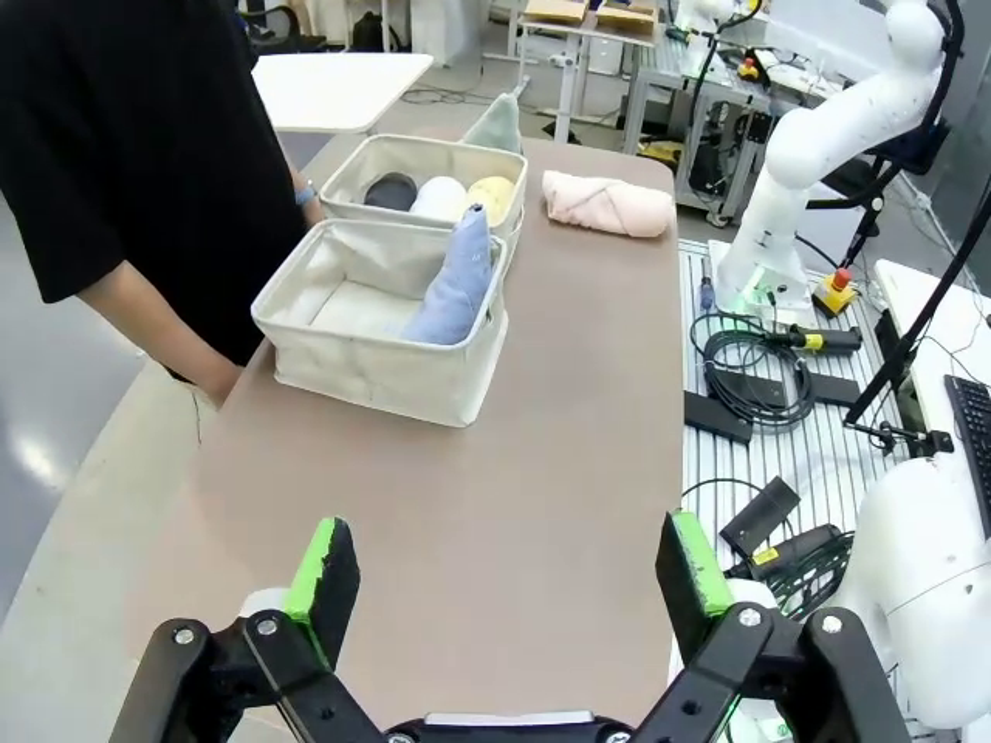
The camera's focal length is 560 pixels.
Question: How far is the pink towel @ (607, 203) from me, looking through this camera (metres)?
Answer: That's 0.929 m.

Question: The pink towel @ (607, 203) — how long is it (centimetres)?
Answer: It measures roughly 23.8 cm.

